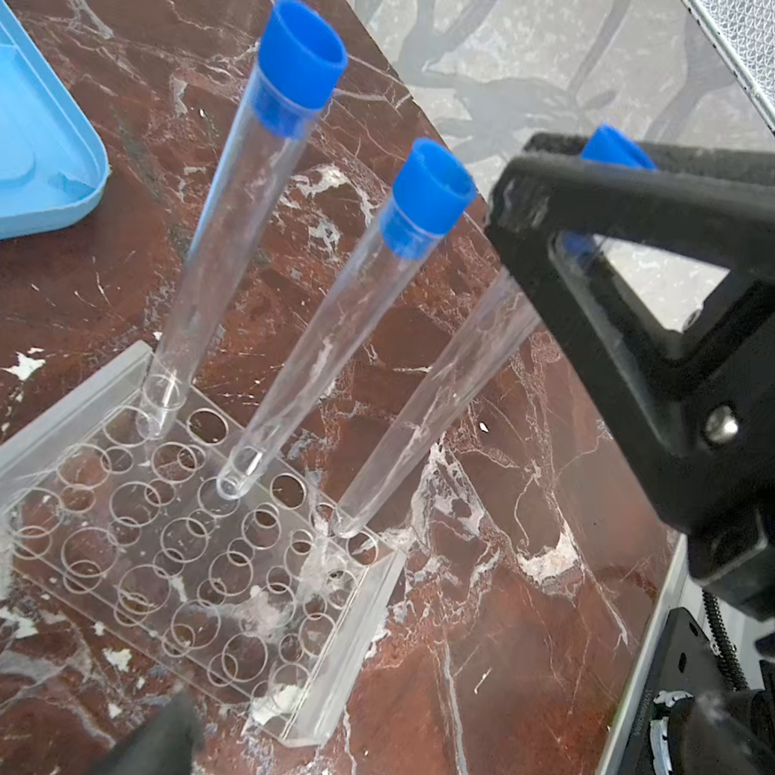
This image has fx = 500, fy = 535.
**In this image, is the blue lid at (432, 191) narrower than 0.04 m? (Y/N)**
Y

